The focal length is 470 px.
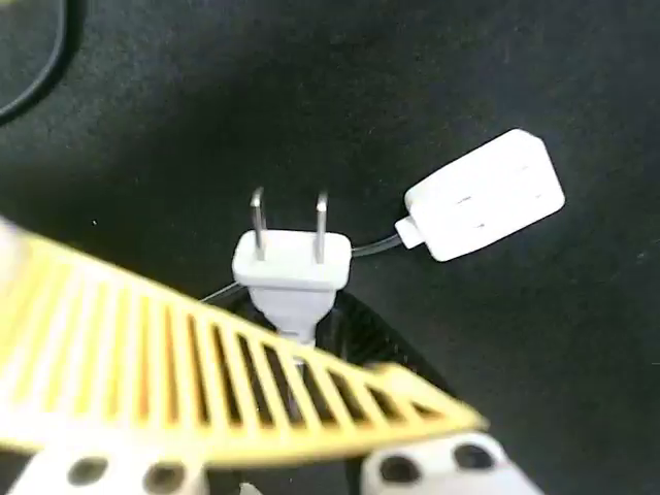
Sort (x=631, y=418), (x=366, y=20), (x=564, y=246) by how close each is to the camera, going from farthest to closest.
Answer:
(x=631, y=418) → (x=564, y=246) → (x=366, y=20)

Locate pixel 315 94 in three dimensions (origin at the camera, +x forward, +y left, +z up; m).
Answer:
(0.169, 0.003, 0.053)

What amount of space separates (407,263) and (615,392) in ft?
0.401

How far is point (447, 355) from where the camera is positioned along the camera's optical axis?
0.703 ft

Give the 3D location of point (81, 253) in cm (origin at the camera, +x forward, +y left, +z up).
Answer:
(19.5, 10.0, -0.5)

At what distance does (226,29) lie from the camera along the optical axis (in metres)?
0.161

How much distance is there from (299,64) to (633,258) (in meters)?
0.156

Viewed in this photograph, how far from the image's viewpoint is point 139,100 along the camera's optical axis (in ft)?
0.558

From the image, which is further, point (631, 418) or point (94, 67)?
point (631, 418)

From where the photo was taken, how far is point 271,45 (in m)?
0.163

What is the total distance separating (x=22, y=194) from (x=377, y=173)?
0.140 metres

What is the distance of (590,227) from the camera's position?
0.189 meters

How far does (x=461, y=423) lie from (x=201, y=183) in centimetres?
13.4

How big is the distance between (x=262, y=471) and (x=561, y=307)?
168 mm

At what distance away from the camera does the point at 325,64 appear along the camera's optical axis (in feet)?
0.541

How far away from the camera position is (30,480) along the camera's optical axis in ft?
0.225

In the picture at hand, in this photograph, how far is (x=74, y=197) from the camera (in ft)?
0.608

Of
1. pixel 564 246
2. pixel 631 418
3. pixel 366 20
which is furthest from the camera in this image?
pixel 631 418

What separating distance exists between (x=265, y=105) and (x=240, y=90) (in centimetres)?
1.0

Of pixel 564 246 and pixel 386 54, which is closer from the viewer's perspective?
pixel 386 54

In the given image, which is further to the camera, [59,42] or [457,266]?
[457,266]

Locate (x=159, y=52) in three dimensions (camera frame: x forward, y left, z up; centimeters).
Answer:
(16.4, 5.7, 6.6)

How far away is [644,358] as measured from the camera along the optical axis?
0.701 feet
